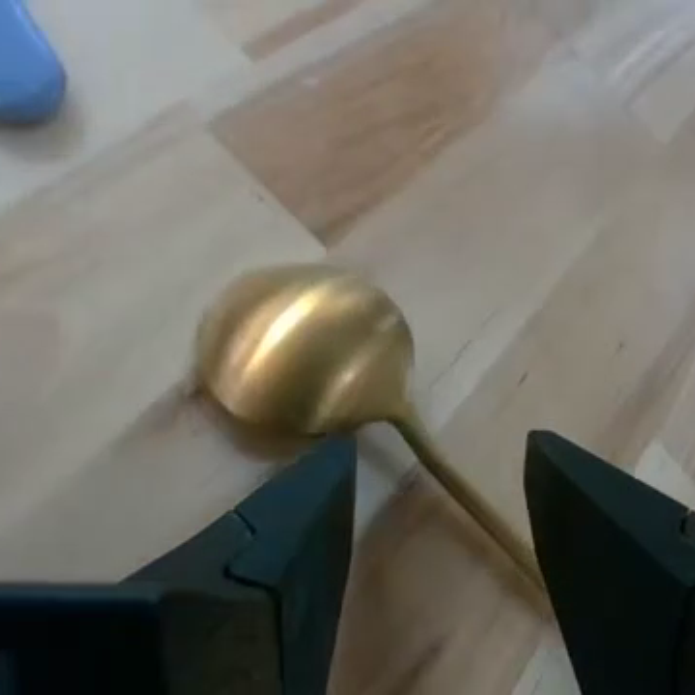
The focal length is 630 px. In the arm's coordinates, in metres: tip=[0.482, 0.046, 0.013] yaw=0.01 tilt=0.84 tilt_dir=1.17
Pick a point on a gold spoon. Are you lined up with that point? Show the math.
Gold spoon: at (304, 331)
Where the gripper would land if it went straight down: (401, 483)
Error right in the picture: about -0.026 m
Error up in the picture: about 0.023 m
Picture right, in the arm's axes = (cos(yaw), sin(yaw)) = (cos(0.01), sin(0.01)) = (1.000, 0.010)
Picture up, in the arm's axes = (-sin(yaw), cos(yaw)) = (-0.010, 1.000)
Move = error right * picture right + error up * picture up = -0.026 * (1.000, 0.010) + 0.023 * (-0.010, 1.000) = (-0.026, 0.023) m
New position = tip + move = (0.482, 0.046) + (-0.026, 0.023) = (0.456, 0.069) m
Length of the move = sqrt((-0.026)^2 + 0.023^2) = 0.035 m
Lined up (within 0.02 m)? 0.035 >= 0.02, so no
